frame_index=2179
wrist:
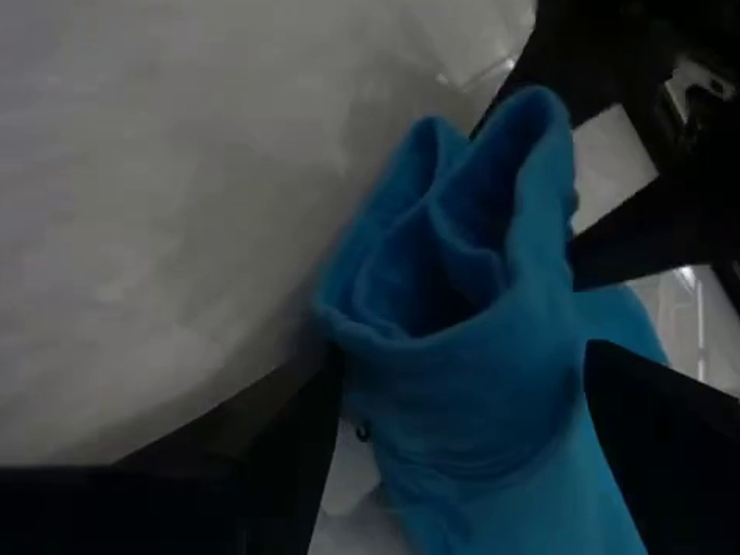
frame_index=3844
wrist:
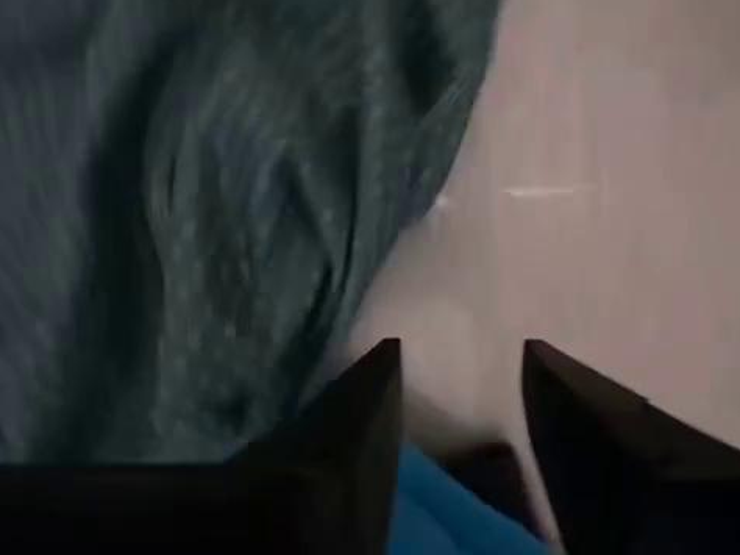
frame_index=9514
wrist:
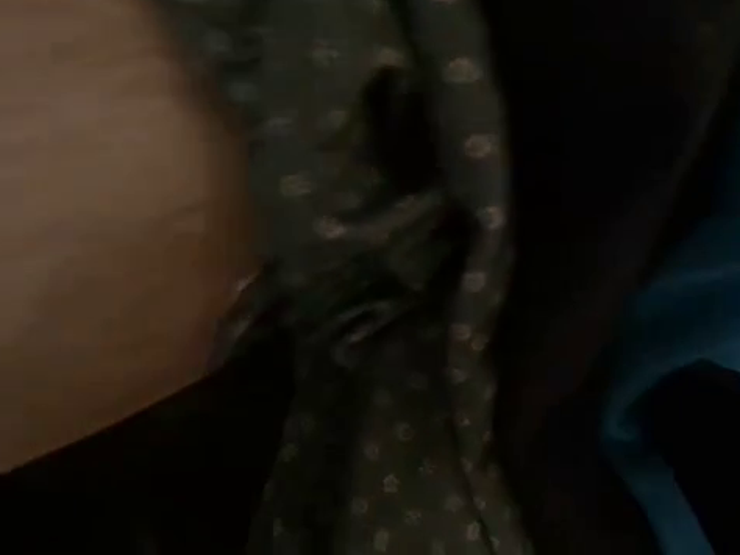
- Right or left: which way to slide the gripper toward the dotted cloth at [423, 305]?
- I'm going with left.
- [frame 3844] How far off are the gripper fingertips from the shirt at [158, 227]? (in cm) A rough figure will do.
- About 14 centimetres straight-line.
